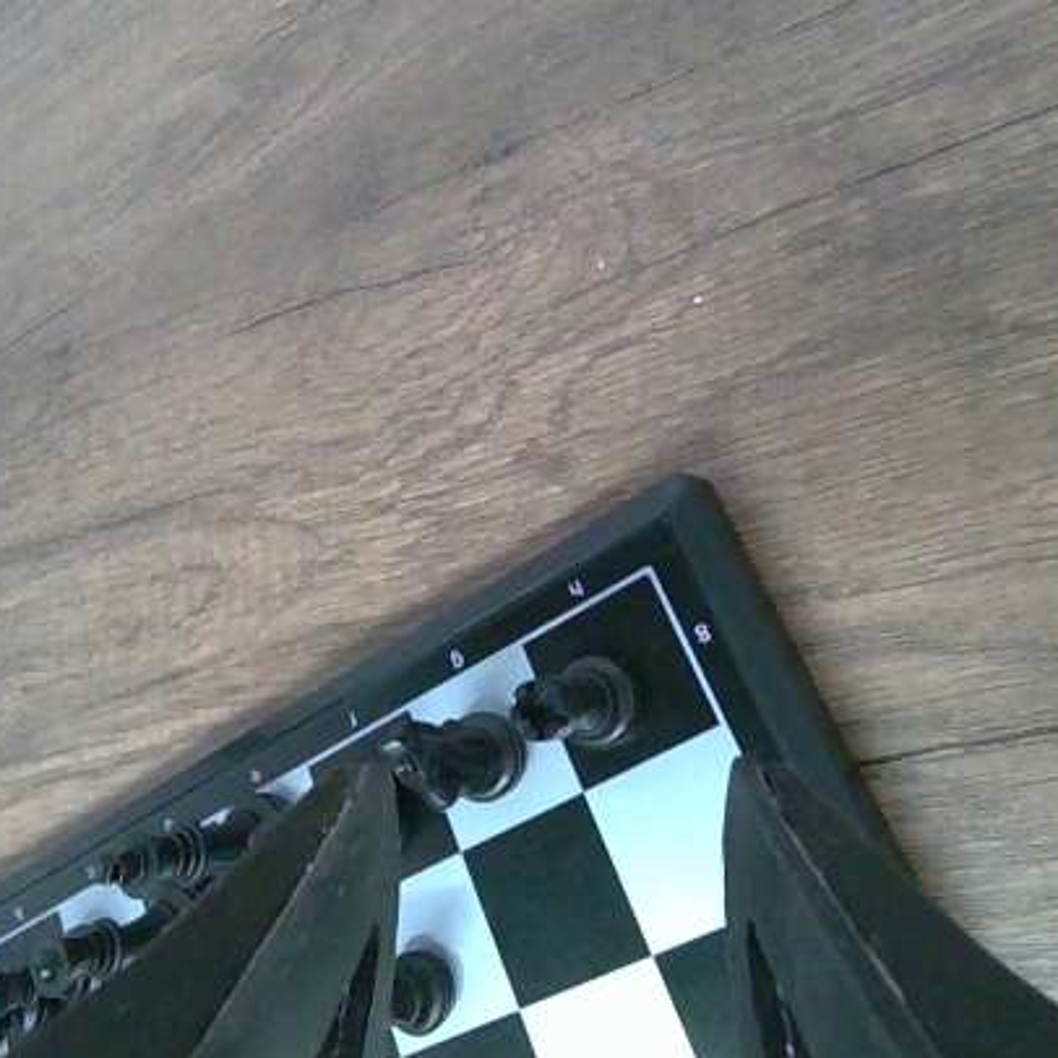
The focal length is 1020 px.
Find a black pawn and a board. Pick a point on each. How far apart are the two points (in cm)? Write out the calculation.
Black pawn: at (585, 707), depth: about 18.7 cm
Board: at (566, 895), depth: about 19.7 cm
Difference across the image: about 3.9 cm
Depth difference = 19.7 - 18.7 = 1.0 cm
Straight-line distance = sqrt(difference across the image^2 + depth difference^2) = sqrt(3.9^2 + 1.0^2) = 4.0 cm
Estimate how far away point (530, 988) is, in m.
0.198
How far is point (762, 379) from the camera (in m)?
0.211
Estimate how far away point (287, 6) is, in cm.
30.0
